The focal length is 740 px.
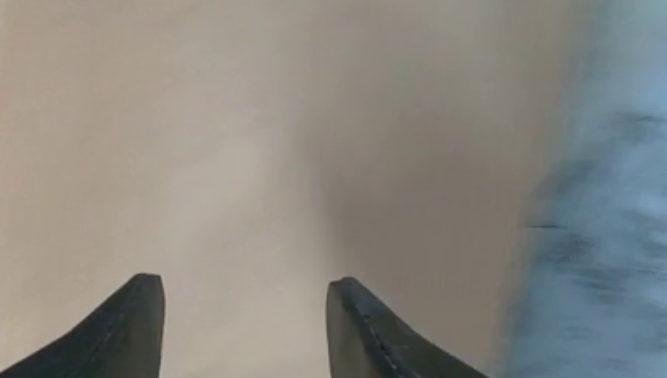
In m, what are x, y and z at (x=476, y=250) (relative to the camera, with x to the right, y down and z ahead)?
(0.051, 0.023, 0.276)

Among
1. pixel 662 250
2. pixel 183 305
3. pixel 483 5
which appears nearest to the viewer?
pixel 662 250

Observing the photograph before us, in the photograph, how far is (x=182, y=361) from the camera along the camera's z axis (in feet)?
1.027

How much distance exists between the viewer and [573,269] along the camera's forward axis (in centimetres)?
26.9

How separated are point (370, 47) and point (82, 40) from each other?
0.456 ft

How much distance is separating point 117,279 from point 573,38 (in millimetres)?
211

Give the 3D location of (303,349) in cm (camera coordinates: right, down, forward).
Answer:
(-1.3, 6.5, 29.7)

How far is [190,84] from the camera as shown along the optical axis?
1.047ft

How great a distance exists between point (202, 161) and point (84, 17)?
0.095 m

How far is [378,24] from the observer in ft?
0.969

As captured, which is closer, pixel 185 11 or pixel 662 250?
pixel 662 250

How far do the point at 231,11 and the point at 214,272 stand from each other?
0.112 m

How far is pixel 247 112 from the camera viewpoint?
311 mm

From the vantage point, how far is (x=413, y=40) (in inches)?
11.45

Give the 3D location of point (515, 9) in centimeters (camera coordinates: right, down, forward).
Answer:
(6.5, -6.5, 28.0)

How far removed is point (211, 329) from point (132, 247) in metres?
0.052

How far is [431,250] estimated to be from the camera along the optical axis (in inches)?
11.10

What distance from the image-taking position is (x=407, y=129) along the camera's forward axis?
289 millimetres

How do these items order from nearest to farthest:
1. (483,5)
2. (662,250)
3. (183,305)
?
(662,250) < (483,5) < (183,305)

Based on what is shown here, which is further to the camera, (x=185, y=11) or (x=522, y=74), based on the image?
(x=185, y=11)

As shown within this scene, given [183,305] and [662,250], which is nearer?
[662,250]

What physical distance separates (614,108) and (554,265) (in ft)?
0.190

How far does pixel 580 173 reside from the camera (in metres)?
0.269
